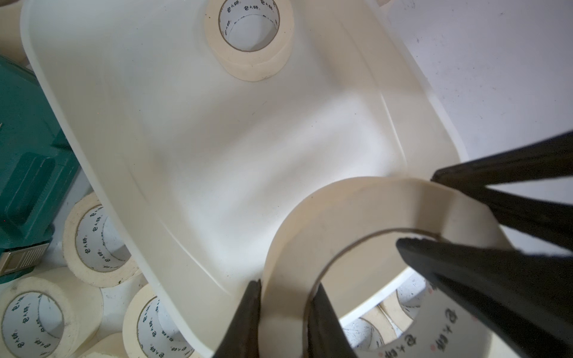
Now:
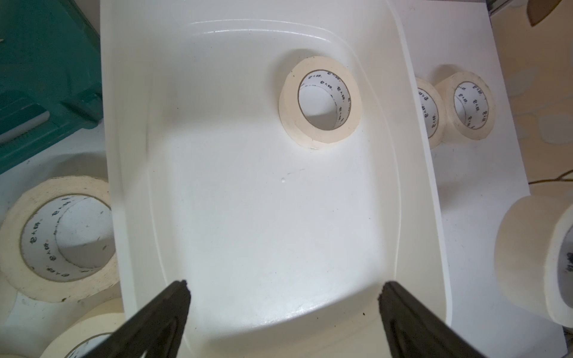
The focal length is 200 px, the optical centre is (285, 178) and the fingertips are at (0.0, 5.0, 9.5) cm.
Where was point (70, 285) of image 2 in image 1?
[119, 271]
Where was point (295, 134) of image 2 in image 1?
[239, 71]
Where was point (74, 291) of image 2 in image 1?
[123, 273]
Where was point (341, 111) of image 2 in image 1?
[277, 23]
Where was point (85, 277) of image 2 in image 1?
[126, 262]
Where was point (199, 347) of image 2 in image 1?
[236, 289]
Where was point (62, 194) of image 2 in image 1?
[86, 211]
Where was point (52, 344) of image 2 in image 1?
[126, 316]
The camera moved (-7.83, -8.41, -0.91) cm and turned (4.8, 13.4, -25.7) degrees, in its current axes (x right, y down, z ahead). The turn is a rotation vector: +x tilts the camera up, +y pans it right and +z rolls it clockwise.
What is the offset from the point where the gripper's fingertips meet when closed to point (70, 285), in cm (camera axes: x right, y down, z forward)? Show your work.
In image 1: (119, 271)
Lens distortion: small
With the camera's turn undone = (119, 271) rotated by (-4.8, -13.4, 25.7) degrees = (-30, 200)
Parallax in x = -30 - 70 = -100 px
Pixels from centre = -30 - 285 = -315 px
Depth = (focal length × move right - pixels from centre × move ahead) / parallax = (200 × (-7.83) - (-315) × (-0.91)) / (-100) = (-1566 - 286.65) / (-100) = -1852.65 / (-100) = 18.5 cm
Right of the camera ≈ -19.9 cm
Down from the camera ≈ 9.3 cm
From the fingertips = (right, down, depth) - fingertips = (-19.9, 9.3, 18.5) - (0.0, 5.0, 9.5) = (-19.9, 4.3, 9.0) cm
Between the fingers? no
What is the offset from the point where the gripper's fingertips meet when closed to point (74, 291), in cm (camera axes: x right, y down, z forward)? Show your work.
In image 1: (123, 273)
Lens distortion: small
With the camera's turn undone = (123, 273) rotated by (-4.8, -13.4, 25.7) degrees = (-25, 205)
Parallax in x = -25 - 74 = -99 px
Pixels from centre = -25 - 285 = -310 px
Depth = (focal length × move right - pixels from centre × move ahead) / parallax = (200 × (-7.83) - (-310) × (-0.91)) / (-99) = (-1566 - 282.1) / (-99) = -1848.1 / (-99) = 18.7 cm
Right of the camera ≈ -19.8 cm
Down from the camera ≈ 9.9 cm
From the fingertips = (right, down, depth) - fingertips = (-19.8, 9.9, 18.7) - (0.0, 5.0, 9.5) = (-19.8, 4.9, 9.2) cm
Between the fingers? no
